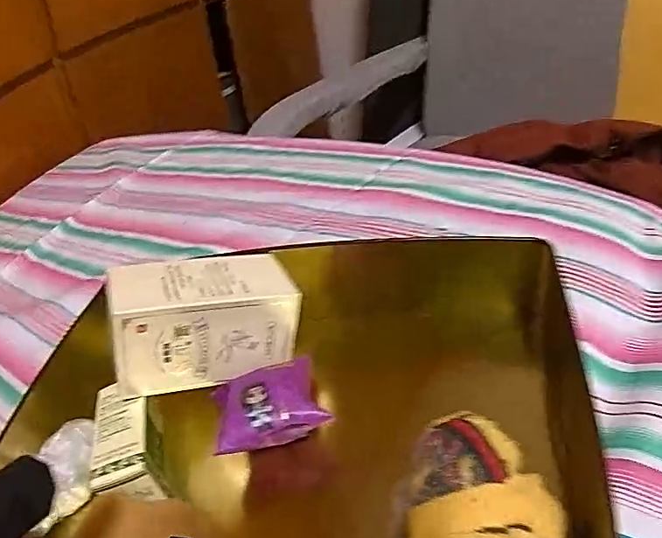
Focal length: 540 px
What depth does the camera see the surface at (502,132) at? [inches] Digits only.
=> 28.5
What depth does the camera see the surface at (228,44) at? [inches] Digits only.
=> 48.0
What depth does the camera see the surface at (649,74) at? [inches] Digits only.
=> 29.5
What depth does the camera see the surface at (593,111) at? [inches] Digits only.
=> 33.0
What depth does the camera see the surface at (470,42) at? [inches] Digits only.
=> 37.1
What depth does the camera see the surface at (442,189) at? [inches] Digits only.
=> 17.3
